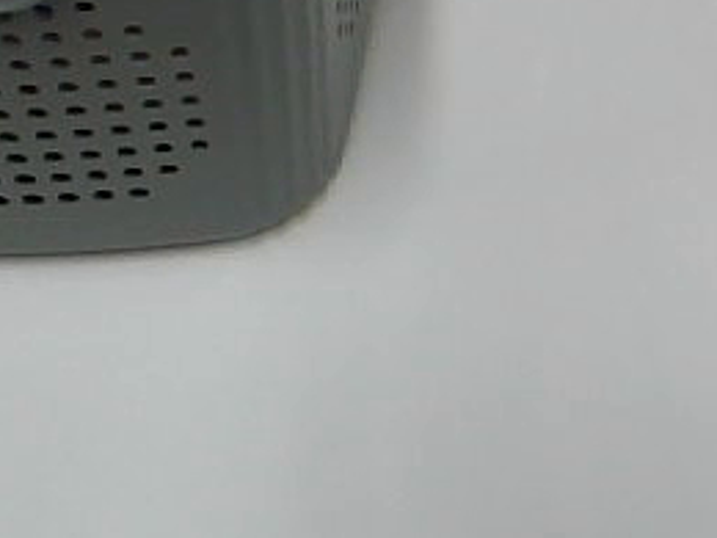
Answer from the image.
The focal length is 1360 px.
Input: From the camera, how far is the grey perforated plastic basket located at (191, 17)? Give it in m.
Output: Somewhere near 0.341 m.
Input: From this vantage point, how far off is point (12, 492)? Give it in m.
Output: Close to 0.392 m.
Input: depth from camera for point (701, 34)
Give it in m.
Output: Its depth is about 0.476 m.
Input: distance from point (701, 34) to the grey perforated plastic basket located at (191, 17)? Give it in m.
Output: Looks like 0.214 m.
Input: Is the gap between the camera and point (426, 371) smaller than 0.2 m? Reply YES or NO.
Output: NO.
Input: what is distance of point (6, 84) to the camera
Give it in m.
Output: It's 0.358 m away.
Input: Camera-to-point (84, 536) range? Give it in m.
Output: Estimated at 0.384 m.
